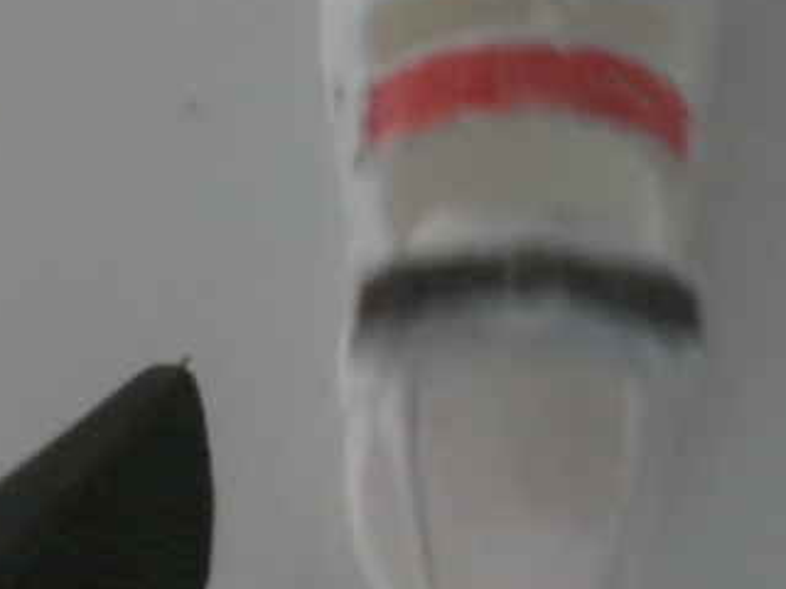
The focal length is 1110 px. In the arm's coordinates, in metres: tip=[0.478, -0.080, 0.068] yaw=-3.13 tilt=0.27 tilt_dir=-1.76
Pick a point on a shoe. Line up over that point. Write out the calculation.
Shoe: at (517, 131)
Going straight down, the gripper lands at: (537, 340)
Gap right in the picture ≈ -0.002 m
Gap up in the picture ≈ 0.029 m
Picture right, in the arm's axes = (cos(yaw), sin(yaw)) = (cos(-3.13), sin(-3.13)) = (-1.000, -0.012)
Picture up, in the arm's axes = (-sin(yaw), cos(yaw)) = (0.012, -1.000)
Move = gap right * picture right + gap up * picture up = -0.002 * (-1.000, -0.012) + 0.029 * (0.012, -1.000) = (0.002, -0.029) m
Target = tip + move = (0.478, -0.080) + (0.002, -0.029) = (0.480, -0.109) m
Distance to move = sqrt(0.002^2 + (-0.029)^2) = 0.029 m
Lined up before the move (within 0.02 m)? 0.029 >= 0.02, so no
